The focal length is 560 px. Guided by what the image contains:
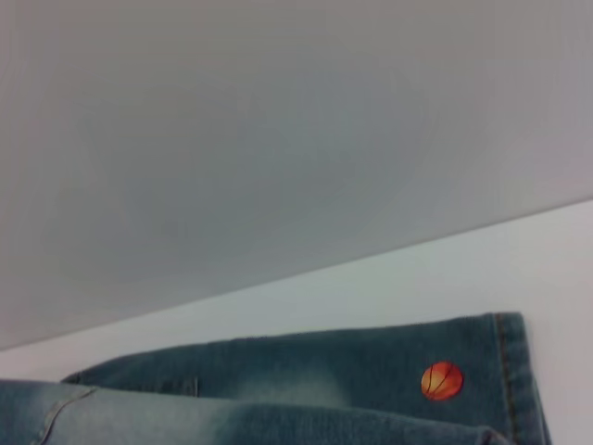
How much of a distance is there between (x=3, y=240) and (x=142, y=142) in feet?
0.62

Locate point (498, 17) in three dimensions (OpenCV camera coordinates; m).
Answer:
(0.118, -0.124, 0.341)

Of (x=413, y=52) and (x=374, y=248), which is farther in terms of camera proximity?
(x=374, y=248)

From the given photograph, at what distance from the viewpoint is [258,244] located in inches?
19.65

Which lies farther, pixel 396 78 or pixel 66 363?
pixel 66 363

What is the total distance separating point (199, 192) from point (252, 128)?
0.08 meters

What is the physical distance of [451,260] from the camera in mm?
435

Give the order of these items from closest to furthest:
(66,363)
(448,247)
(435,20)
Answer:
(435,20)
(448,247)
(66,363)

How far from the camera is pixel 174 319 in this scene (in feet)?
1.82

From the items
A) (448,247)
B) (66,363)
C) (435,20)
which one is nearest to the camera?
(435,20)

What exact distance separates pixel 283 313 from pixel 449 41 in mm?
254

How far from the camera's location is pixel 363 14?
351 mm

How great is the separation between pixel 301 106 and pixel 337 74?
0.118 feet

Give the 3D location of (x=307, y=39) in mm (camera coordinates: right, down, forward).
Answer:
(3, -120, 367)

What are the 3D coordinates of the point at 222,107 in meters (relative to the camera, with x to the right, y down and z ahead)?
(-0.058, -0.085, 0.409)

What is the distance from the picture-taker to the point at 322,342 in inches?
16.57

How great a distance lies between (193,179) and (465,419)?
269mm

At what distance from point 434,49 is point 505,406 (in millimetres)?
220

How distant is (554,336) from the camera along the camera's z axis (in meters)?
0.34

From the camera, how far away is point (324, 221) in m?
0.47

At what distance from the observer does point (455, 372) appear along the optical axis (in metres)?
0.35

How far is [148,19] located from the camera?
37.2 cm

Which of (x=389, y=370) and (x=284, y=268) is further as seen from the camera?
(x=284, y=268)
